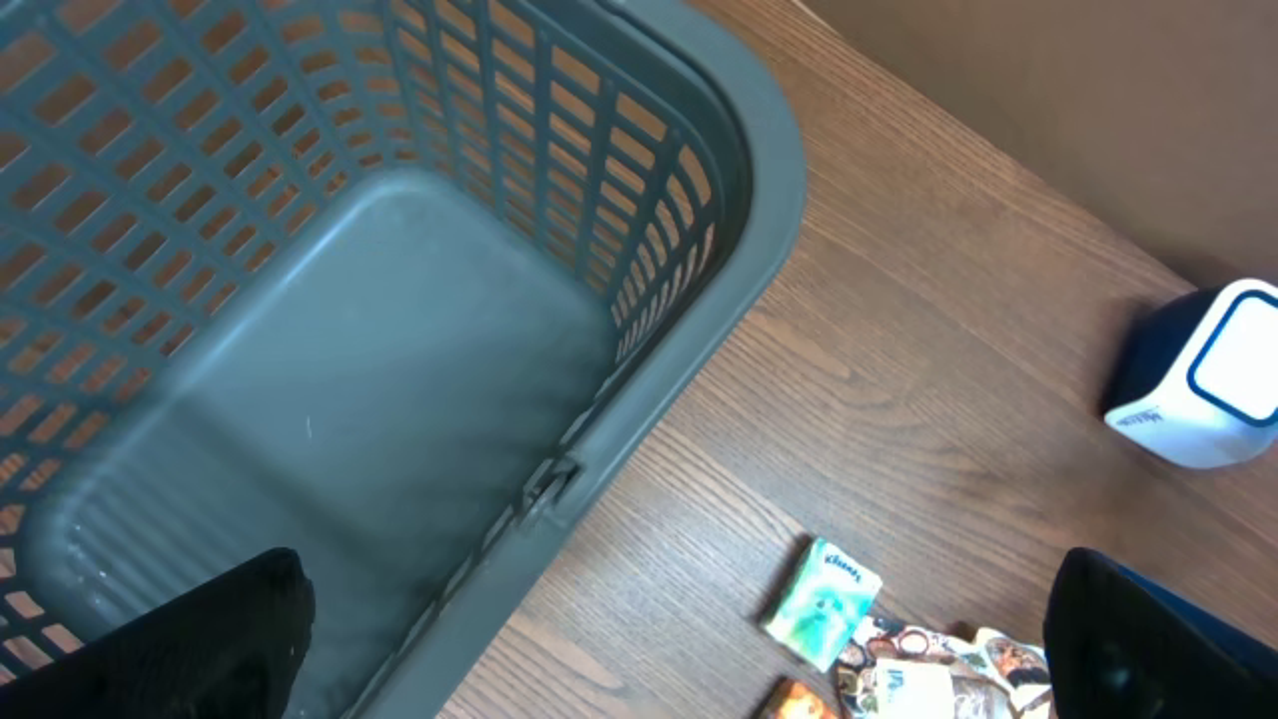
Q: Mirror the photo across its vertical centre line. From the soft white-and-green Kleenex tissue pack, which way is the white barcode scanner now, right or left?
A: left
Q: Seen from the camera, in which direction would pushing the soft white-and-green Kleenex tissue pack sideways first bring it nearer to the white barcode scanner: left or right?
A: right
Q: Is the horizontal gap from the grey latticed plastic basket @ x=402, y=226 to the right edge bigger than half the image width?
A: yes
